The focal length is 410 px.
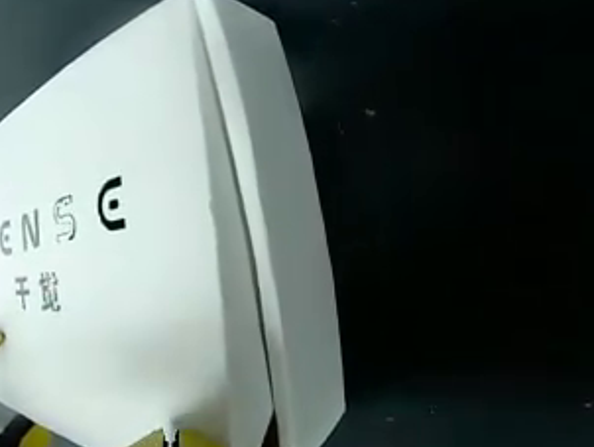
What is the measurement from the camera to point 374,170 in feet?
0.408

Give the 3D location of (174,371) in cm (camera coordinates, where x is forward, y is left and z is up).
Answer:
(9.8, 3.1, -3.8)

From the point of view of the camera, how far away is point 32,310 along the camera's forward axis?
5.10 inches

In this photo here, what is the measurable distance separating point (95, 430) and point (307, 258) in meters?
0.091

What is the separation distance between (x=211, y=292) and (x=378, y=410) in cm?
8.4

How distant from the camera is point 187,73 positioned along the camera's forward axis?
0.092 meters

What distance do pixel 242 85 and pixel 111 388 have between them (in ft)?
0.313

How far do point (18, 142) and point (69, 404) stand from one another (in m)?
0.103

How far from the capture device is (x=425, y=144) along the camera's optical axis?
0.116m

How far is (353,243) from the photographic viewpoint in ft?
0.432

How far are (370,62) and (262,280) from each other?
7.3 cm

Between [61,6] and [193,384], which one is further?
[61,6]

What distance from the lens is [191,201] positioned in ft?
0.305

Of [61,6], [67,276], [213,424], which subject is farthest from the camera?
[61,6]

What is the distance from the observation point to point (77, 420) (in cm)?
12.0

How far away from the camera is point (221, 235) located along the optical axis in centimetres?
9.2

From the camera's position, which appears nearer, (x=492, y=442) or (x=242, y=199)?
(x=242, y=199)

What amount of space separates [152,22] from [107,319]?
3.35 inches

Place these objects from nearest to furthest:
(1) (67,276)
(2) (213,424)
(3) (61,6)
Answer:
(2) (213,424) < (1) (67,276) < (3) (61,6)

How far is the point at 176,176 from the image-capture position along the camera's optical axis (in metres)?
0.094

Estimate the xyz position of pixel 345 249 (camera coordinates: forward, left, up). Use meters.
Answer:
(0.133, -0.016, -0.008)

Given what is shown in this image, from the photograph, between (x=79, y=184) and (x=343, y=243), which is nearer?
(x=79, y=184)

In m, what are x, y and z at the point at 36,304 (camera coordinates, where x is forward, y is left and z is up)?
(0.127, 0.094, -0.028)
